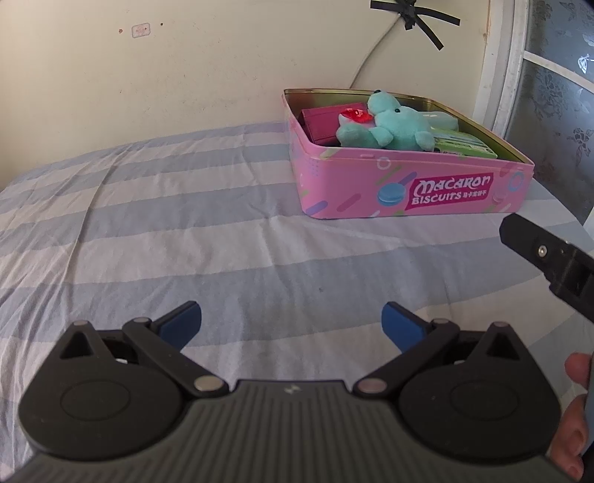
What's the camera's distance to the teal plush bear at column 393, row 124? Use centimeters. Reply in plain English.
It's about 23.7 cm away.
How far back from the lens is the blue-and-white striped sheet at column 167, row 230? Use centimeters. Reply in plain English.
23.2 cm.
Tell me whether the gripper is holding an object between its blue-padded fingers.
No, the fingers are empty.
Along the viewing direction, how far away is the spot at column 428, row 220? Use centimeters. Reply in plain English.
Approximately 24.3 cm.
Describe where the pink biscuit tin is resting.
The pink tin is on the striped cloth, close to the wall.
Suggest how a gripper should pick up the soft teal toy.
Close the jaws gently around its body and lift it straight up so it clears the tin's rim.
